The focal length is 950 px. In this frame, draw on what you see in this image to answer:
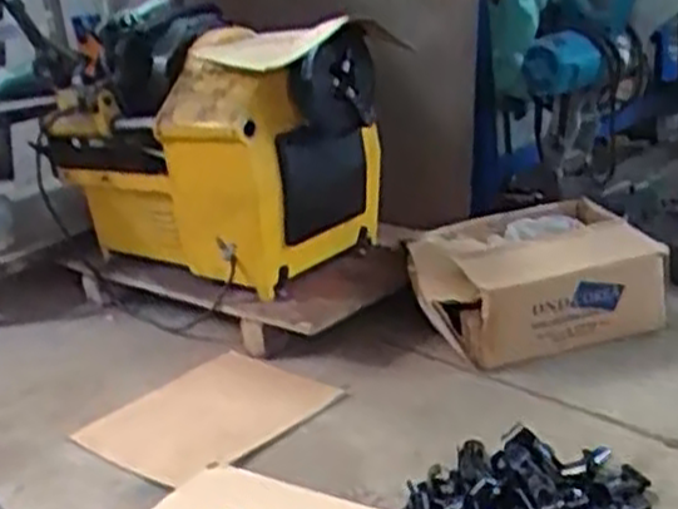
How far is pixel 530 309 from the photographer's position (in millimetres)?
1411

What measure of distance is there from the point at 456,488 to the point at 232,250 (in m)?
0.68

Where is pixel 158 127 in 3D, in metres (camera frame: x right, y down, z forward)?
(-0.314, -0.222, 1.666)

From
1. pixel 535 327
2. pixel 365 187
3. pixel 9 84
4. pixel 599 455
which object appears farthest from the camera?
pixel 9 84

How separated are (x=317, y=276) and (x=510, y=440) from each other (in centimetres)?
65.1

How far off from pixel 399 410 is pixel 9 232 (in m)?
0.97

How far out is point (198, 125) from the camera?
1605 millimetres

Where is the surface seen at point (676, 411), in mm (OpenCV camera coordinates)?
(446, 208, 1237)

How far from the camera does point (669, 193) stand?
5.689 feet

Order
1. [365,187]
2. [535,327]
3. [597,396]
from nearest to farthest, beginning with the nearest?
1. [597,396]
2. [535,327]
3. [365,187]

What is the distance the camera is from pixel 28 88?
6.258ft

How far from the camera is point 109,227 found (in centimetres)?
188.2

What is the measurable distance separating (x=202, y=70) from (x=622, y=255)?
2.483ft

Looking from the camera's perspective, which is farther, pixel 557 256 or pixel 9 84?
pixel 9 84

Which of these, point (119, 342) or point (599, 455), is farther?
point (119, 342)

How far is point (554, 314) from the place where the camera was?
139.7 centimetres

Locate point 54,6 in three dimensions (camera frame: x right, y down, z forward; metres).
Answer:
(-0.739, -0.644, 2.491)

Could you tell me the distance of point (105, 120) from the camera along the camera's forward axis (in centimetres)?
172.0

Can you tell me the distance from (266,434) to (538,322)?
43.8 cm

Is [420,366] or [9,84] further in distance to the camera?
[9,84]

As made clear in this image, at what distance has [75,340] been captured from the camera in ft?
5.87

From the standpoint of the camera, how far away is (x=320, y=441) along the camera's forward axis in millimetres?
1324

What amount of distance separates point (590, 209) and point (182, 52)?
0.76 m
